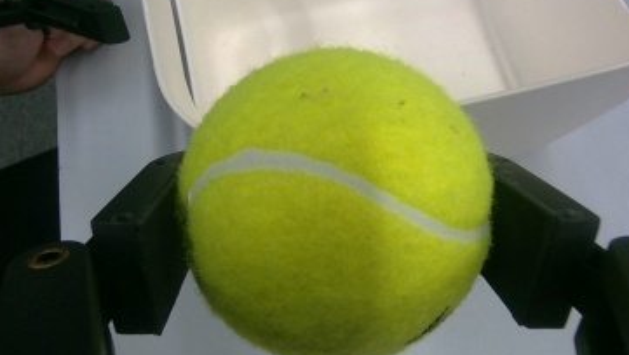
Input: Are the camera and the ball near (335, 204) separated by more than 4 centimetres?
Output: Yep
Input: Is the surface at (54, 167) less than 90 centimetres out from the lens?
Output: Yep
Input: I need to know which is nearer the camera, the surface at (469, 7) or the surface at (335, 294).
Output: surface at (335, 294)
